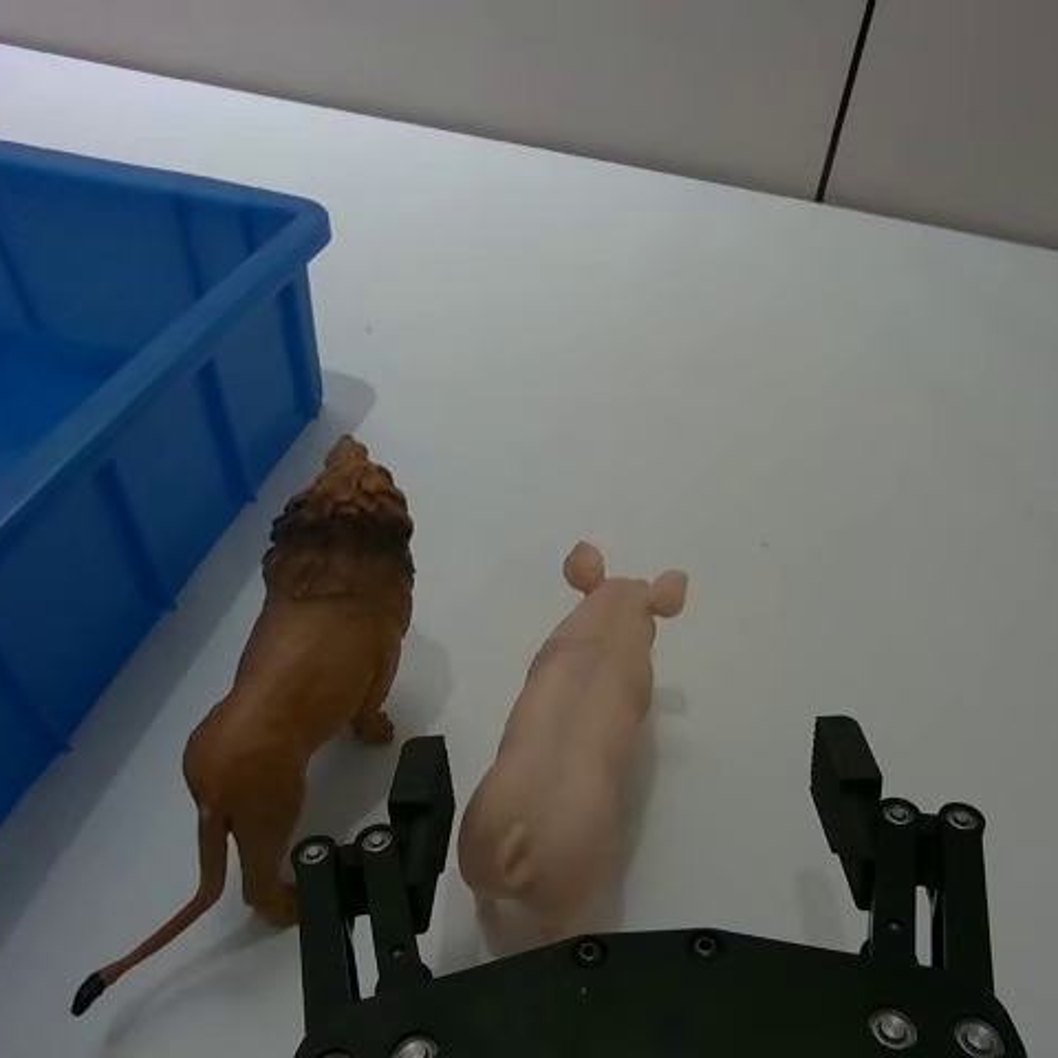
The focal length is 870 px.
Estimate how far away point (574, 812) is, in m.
0.169
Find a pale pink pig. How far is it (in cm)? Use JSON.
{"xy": [538, 836], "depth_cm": 16.6}
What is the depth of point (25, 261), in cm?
30.6
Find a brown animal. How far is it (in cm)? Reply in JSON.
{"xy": [318, 660], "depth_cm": 17.9}
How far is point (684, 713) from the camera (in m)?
0.239
